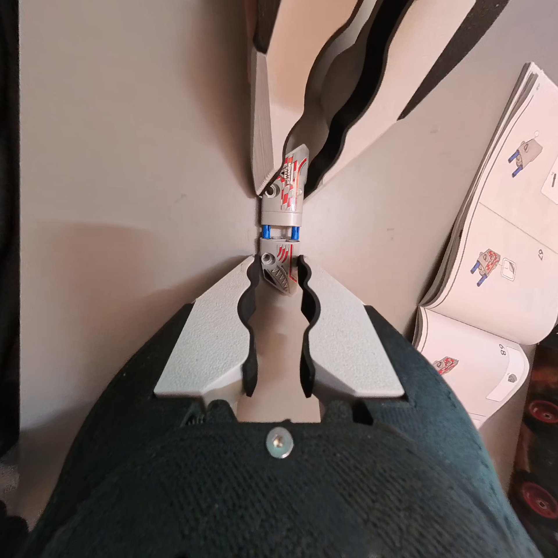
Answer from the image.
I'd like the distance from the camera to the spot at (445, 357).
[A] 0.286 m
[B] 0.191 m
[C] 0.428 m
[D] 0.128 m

B

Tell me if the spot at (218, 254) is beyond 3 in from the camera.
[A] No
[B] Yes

B

